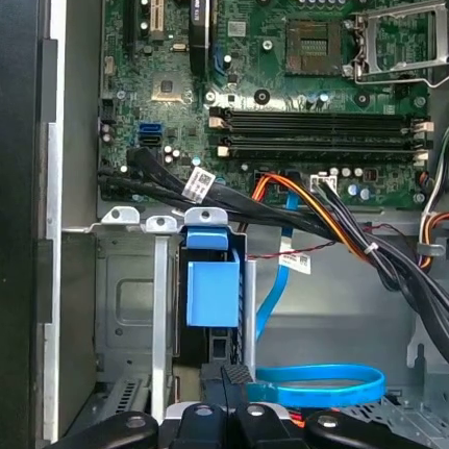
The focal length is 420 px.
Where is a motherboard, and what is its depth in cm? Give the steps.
Position in the image: (226, 78)
Endpoints: (101, 89), (427, 89)
Span in pixels = 427 - 101 = 326 px
Physical span: about 24.2 cm
Distance from the camera = focal length * physical span / span in pixels = 420 * 24.2 / 326 = 31.2 cm
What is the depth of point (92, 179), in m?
0.288
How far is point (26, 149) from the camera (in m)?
0.150
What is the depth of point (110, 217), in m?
0.165
